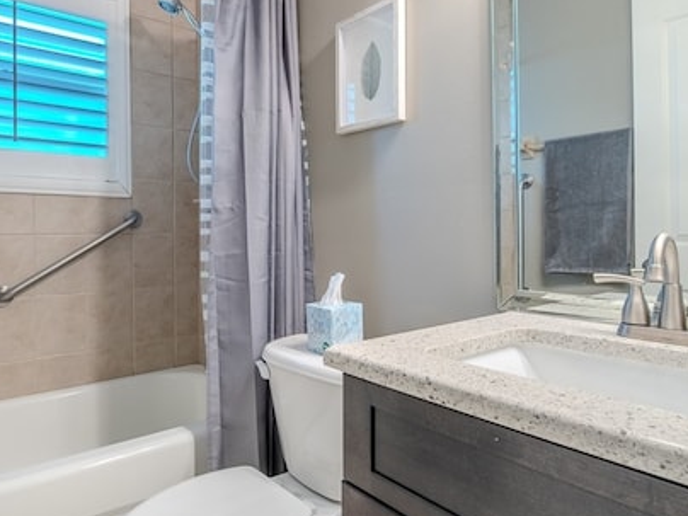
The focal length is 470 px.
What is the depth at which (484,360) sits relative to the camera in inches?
34.3

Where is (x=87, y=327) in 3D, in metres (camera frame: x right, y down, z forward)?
(-1.08, 0.29, 1.87)

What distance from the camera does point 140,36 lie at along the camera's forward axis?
6.32ft

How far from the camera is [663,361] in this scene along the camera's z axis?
0.81m

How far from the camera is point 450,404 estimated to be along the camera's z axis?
59 centimetres

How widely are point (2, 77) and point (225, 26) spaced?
96cm

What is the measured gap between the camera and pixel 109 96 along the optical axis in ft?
6.11

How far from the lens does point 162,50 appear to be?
2.00 meters

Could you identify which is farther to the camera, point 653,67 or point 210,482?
point 210,482

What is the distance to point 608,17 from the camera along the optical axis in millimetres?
996

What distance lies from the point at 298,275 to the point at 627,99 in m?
0.97

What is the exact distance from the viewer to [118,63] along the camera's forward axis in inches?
73.6

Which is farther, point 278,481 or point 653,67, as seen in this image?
point 278,481

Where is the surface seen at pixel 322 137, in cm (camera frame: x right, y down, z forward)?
(-8, -42, 159)

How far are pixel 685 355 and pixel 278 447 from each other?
3.80 ft

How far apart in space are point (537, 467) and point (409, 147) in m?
0.96

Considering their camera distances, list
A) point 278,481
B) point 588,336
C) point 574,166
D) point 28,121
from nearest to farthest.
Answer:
point 588,336 < point 574,166 < point 278,481 < point 28,121

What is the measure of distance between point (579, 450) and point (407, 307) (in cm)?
87

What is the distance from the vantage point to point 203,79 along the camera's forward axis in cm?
141

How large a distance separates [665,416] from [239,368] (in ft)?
3.71

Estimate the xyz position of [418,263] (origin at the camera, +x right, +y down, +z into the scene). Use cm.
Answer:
(19, 1, 134)

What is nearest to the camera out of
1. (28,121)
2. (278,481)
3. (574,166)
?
(574,166)
